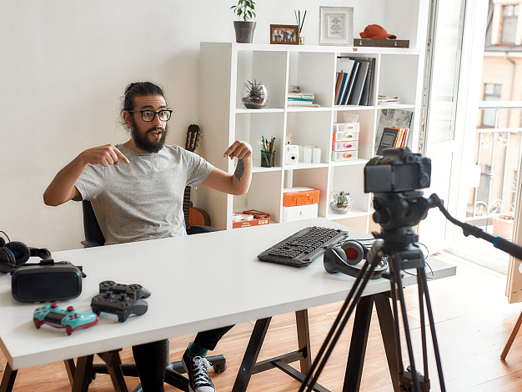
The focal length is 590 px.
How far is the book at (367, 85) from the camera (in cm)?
392.4
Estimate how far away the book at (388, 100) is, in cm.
408.6
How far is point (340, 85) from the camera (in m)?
3.852
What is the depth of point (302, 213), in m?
3.832
